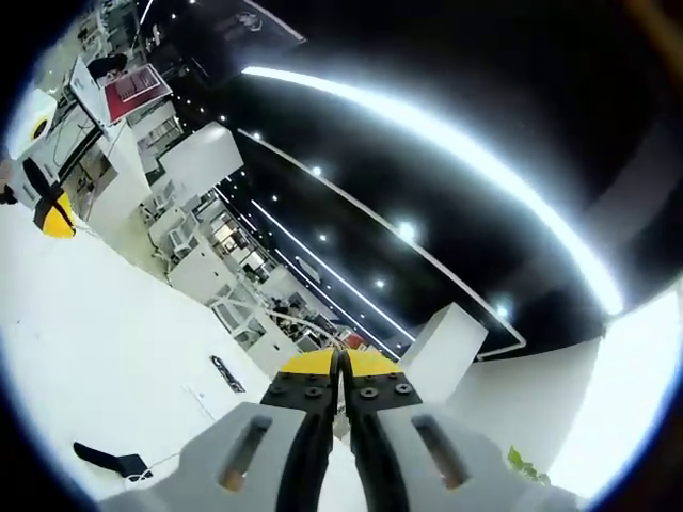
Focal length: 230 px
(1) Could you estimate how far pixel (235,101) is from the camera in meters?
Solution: about 3.5 meters
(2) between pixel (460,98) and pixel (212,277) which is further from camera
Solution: pixel (212,277)
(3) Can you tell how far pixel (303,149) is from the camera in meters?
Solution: about 3.3 meters
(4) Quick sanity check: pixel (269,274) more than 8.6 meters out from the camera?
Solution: no
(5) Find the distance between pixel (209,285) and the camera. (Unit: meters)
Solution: about 2.3 meters
